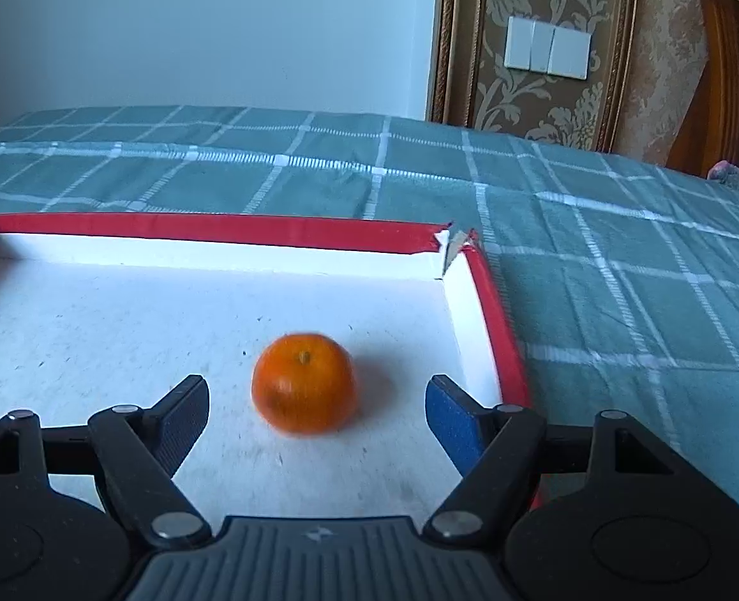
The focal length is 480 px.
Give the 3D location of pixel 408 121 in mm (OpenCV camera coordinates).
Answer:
(48, -206, 524)

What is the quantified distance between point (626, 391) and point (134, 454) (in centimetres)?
23.3

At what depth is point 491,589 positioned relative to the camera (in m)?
0.047

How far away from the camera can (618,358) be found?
24.3 cm

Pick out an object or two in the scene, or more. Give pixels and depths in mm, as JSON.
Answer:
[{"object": "red tray", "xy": [221, 231], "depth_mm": 260}, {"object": "tangerine", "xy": [304, 392], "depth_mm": 173}]

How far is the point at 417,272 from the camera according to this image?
27.5 centimetres

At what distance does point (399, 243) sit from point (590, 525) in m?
0.223

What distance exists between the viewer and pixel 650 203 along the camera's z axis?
1.390 feet

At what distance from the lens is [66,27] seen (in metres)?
0.587

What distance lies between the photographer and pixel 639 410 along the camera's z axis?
0.213m

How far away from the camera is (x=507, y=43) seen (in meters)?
0.673

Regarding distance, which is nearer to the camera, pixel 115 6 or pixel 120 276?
pixel 120 276

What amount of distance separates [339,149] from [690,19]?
0.912 meters

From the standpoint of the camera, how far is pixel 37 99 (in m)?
0.648

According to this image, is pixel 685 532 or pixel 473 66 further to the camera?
pixel 473 66

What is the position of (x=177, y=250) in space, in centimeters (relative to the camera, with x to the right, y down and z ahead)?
(-11.1, -2.9, 26.0)

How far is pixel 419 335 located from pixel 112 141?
0.406 meters
